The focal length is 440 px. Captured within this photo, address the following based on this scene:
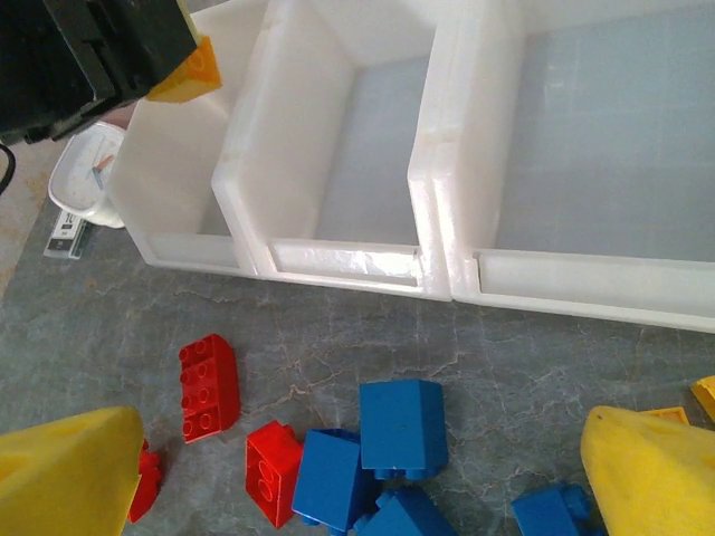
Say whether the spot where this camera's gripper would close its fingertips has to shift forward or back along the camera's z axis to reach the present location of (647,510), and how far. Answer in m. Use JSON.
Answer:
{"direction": "back", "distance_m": 0.019}

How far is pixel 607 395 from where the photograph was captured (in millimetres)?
190

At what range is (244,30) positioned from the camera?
0.306 meters

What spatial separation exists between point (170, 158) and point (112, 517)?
0.972ft

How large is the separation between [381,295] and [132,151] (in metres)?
0.205

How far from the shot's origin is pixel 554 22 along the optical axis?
24.6 centimetres

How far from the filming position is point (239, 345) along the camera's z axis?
0.301 metres

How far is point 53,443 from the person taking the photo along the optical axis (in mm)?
73

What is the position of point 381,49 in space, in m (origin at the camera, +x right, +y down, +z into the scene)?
(0.013, -0.146, 0.296)

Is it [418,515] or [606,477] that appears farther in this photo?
[418,515]

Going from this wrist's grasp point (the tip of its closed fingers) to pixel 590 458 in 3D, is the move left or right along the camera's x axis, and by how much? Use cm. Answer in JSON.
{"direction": "right", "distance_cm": 4.8}

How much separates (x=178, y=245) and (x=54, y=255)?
0.814 feet

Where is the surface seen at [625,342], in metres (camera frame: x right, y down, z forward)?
(0.117, 0.035, 0.193)

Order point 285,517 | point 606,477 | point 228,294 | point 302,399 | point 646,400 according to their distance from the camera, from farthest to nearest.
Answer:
point 228,294 → point 302,399 → point 285,517 → point 646,400 → point 606,477

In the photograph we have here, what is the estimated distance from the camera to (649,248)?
19.7cm

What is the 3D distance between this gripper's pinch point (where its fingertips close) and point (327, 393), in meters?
0.170

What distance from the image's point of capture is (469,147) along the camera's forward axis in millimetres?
185

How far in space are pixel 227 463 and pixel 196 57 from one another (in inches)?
9.59

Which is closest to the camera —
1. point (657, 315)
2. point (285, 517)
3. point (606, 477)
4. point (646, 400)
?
point (606, 477)

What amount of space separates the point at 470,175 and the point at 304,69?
0.477 ft

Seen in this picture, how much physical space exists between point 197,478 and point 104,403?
12.6 centimetres

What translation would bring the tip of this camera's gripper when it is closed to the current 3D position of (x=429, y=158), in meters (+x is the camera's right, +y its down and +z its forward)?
(0.027, -0.078, 0.083)

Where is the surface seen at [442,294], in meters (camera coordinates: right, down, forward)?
(0.038, 0.014, 0.207)

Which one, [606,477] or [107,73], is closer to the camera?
[606,477]

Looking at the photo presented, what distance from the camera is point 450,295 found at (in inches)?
8.05

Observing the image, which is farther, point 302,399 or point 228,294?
point 228,294

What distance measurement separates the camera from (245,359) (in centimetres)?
29.6
